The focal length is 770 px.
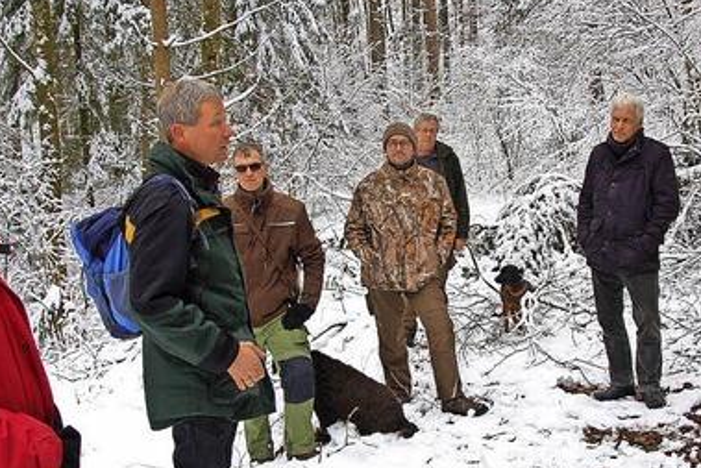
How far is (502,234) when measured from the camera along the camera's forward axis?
8.74 metres

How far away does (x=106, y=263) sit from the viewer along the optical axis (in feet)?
10.2

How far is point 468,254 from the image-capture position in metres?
8.85

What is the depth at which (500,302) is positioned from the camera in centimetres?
809

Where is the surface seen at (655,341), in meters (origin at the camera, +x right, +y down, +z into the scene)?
(2.24, 0.79, 5.45)

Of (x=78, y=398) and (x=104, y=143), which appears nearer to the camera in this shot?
(x=78, y=398)

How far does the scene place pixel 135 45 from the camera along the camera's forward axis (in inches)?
615

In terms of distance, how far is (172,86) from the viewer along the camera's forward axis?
3257mm

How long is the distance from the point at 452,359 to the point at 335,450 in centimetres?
119

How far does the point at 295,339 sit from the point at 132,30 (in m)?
11.9

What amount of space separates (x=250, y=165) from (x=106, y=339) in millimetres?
5904

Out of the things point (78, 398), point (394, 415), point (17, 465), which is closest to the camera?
point (17, 465)

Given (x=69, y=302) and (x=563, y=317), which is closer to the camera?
(x=563, y=317)

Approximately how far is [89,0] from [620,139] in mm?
12681

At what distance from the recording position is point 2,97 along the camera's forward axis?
15.6 m

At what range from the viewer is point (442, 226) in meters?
5.71

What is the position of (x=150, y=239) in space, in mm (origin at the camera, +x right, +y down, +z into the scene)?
(-727, 23, 2941)

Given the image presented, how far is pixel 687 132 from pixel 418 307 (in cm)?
448

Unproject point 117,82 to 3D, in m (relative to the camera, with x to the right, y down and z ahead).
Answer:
(-4.54, -2.98, 15.94)

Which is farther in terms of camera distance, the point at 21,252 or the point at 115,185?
the point at 115,185

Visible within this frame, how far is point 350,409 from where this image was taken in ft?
17.6

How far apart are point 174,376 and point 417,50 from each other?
25.7 m

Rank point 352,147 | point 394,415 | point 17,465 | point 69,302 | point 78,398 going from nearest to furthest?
point 17,465
point 394,415
point 78,398
point 69,302
point 352,147
